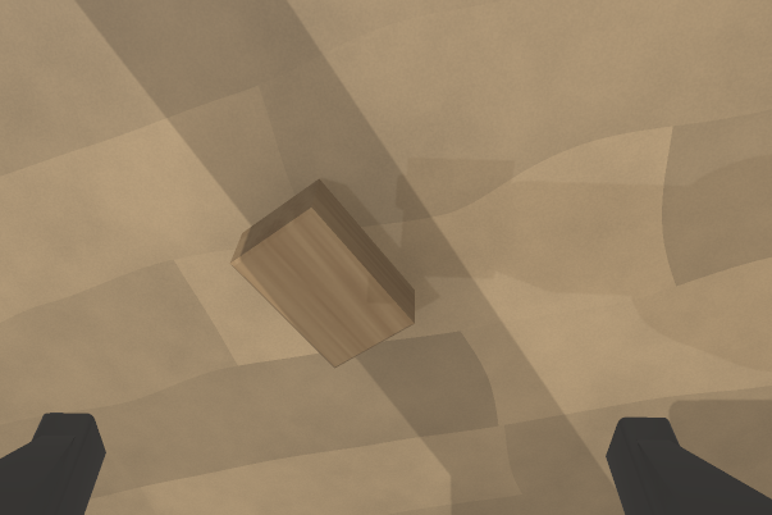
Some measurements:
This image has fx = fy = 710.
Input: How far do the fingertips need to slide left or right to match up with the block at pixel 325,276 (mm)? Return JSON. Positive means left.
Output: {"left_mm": 11}
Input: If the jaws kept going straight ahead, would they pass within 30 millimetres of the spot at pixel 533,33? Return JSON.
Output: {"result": false}
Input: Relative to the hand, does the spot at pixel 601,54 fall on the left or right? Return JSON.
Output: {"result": "right"}
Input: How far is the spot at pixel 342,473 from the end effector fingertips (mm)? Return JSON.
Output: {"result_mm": 202}
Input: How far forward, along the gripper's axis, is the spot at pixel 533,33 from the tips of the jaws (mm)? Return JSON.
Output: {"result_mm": 125}
